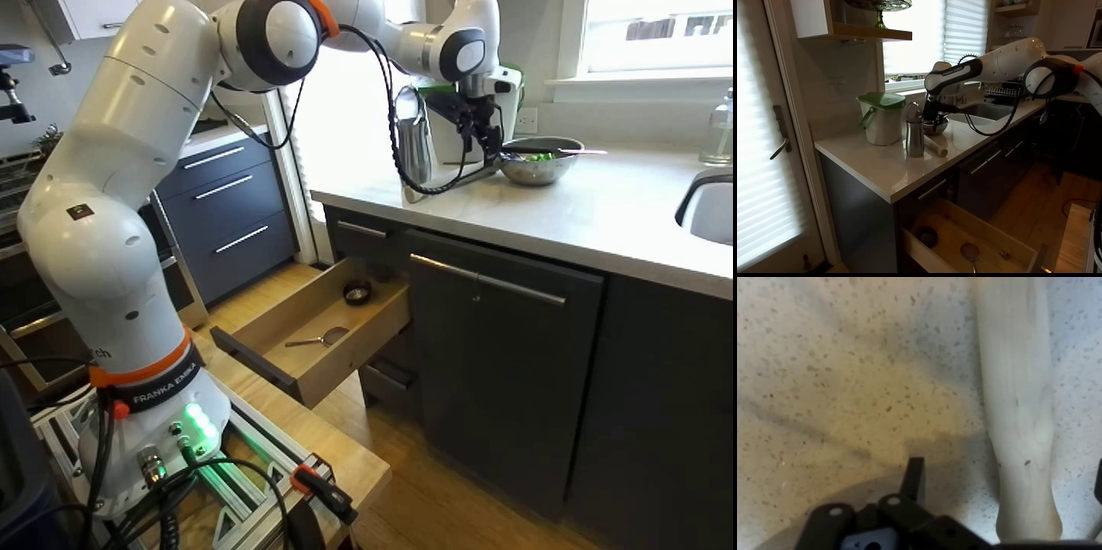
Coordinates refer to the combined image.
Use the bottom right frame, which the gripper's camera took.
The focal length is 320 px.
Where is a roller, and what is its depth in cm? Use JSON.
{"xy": [1017, 385], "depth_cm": 16.0}
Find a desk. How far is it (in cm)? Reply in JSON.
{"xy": [821, 385], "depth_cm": 17.8}
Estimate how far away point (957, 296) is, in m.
0.173
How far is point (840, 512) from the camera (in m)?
0.107
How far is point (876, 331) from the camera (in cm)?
17.2
